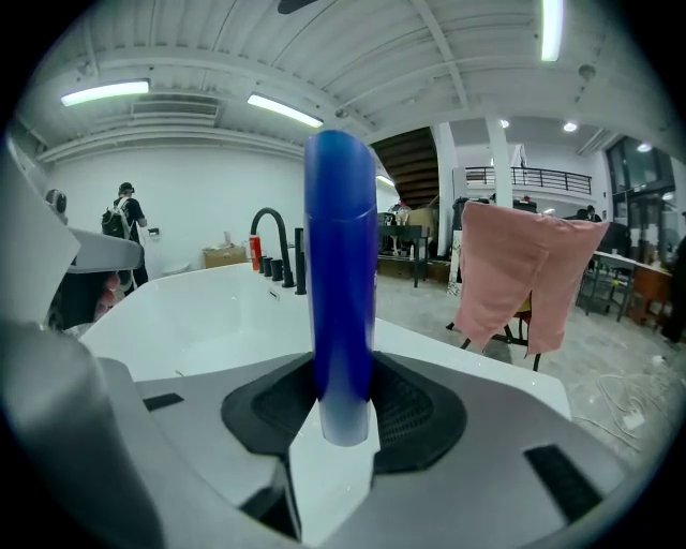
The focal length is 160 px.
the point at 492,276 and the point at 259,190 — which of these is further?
the point at 259,190

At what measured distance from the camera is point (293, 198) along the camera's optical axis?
11.316 ft

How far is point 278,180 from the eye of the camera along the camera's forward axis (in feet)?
10.15

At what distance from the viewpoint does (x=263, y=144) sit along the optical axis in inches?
92.91

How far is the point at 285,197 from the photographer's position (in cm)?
330.6

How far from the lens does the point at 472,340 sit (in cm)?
62.9

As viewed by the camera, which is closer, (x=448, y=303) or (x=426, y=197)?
(x=448, y=303)

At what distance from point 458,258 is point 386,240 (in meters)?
1.51

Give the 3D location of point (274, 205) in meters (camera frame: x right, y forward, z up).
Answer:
(-1.462, 3.165, 1.381)

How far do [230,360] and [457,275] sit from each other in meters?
2.32

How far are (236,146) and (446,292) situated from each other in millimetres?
4219

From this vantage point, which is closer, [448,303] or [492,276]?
[492,276]

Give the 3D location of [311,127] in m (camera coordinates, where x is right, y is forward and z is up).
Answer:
(-0.629, 2.521, 2.795)

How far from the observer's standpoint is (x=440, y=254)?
97.56 inches

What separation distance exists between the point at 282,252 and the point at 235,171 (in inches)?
125.85

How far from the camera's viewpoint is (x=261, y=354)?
762 mm

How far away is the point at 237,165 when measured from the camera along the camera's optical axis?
7.966 feet

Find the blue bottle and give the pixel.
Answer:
(340,279)
